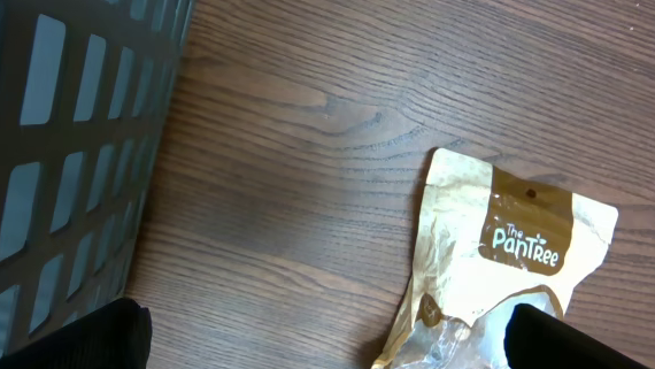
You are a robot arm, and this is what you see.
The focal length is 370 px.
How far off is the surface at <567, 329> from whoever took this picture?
7.7 centimetres

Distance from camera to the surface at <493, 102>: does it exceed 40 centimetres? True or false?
false

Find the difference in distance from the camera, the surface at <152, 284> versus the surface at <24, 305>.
15.1 centimetres

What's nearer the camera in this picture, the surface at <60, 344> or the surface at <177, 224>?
the surface at <60, 344>

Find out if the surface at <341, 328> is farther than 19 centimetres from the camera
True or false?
true

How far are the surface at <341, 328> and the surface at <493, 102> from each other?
20.1 centimetres

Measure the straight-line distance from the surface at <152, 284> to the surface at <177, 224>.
5.1 centimetres

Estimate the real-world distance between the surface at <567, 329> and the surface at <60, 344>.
10.0 centimetres

